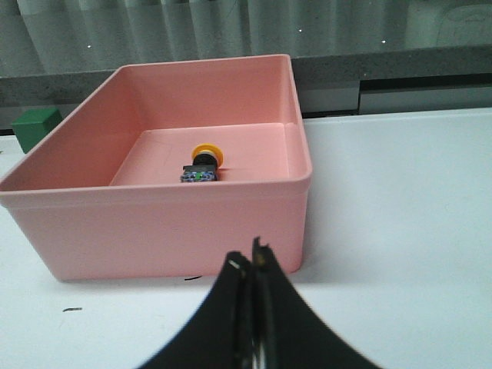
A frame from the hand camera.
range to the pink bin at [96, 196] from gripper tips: 193 mm
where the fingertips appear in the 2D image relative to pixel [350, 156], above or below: below
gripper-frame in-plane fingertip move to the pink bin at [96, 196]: left by 111 mm / down by 40 mm
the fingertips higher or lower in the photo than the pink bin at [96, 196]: lower
